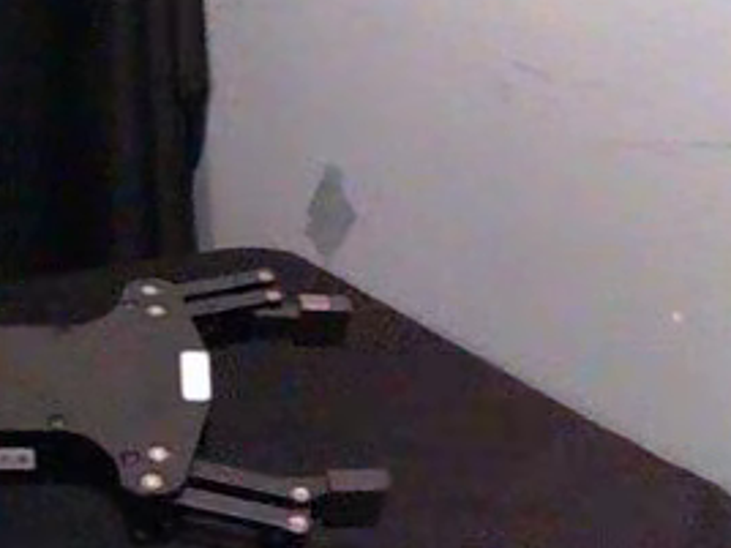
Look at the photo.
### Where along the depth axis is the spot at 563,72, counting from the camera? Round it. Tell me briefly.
Maybe 58cm.

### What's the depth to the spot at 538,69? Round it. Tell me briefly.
It's roughly 59cm from the lens.

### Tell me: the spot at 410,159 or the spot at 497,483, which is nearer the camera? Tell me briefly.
the spot at 497,483

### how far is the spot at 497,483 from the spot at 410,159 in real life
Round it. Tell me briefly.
It comes to 26cm.

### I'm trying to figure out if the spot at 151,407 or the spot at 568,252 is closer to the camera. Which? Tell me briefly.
The nearer one is the spot at 151,407.

